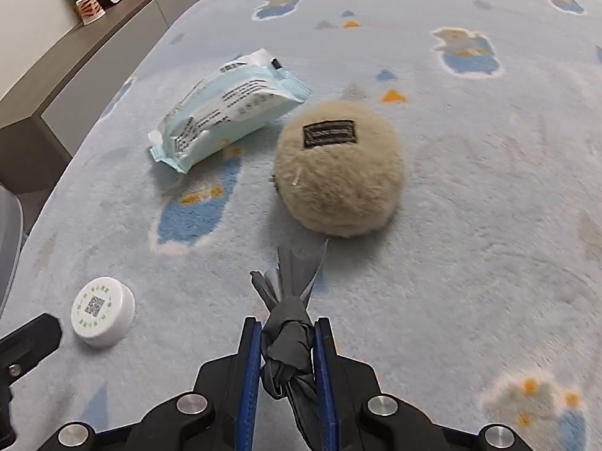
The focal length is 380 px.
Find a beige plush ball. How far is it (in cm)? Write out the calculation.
Pixel: (339, 156)
Opposite edges: (274, 160), (404, 176)
Apparent span = √((404 - 274)² + (176 - 160)²) = 131 px
True span ≈ 6.1 cm
Depth = focal length × true span / apparent span = 380 × 6.1 / 131 = 17.7 cm
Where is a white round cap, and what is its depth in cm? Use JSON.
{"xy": [101, 318], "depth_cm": 18.3}
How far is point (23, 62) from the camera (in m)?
0.776
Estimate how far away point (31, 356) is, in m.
0.133
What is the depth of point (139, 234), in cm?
22.6
